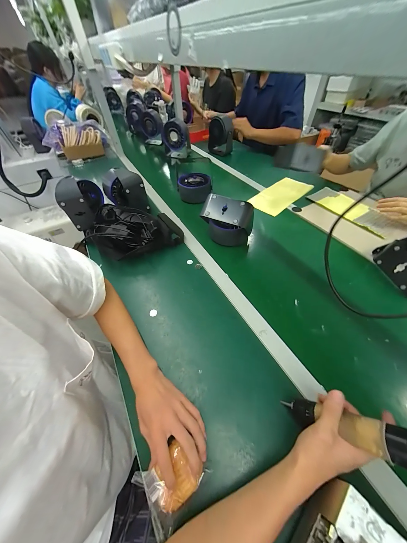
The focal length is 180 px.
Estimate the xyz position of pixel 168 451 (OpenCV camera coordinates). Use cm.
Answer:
(-5.1, 25.7, 25.8)

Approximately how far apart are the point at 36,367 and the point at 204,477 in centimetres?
28.9

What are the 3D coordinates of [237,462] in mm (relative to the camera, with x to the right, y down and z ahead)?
(54, 302, 286)

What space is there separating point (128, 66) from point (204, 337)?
0.775 meters

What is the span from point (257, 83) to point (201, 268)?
1.186 metres

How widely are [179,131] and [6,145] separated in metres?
1.053

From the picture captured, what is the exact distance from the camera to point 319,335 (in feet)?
1.366

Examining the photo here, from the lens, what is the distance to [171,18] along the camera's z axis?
29.2 cm

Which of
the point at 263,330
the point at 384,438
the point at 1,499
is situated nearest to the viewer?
the point at 1,499

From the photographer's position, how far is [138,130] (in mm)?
1428

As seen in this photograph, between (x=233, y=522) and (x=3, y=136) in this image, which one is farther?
(x=3, y=136)

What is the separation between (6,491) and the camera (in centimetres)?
17.1

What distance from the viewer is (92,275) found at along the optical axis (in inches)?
13.67

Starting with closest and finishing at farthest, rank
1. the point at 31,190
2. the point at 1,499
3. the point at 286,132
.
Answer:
the point at 1,499 < the point at 286,132 < the point at 31,190

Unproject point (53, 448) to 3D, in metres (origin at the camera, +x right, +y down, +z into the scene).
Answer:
(-0.175, 0.207, 0.210)

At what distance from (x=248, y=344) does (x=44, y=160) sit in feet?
5.367

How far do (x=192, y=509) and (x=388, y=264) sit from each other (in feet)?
2.253

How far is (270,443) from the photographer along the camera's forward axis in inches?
11.77

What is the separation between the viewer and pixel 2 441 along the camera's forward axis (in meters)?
0.173

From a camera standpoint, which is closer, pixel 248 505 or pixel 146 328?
pixel 248 505

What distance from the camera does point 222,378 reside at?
1.210 ft

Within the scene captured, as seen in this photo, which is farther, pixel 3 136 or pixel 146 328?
pixel 3 136

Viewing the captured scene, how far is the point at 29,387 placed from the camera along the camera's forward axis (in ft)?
0.675
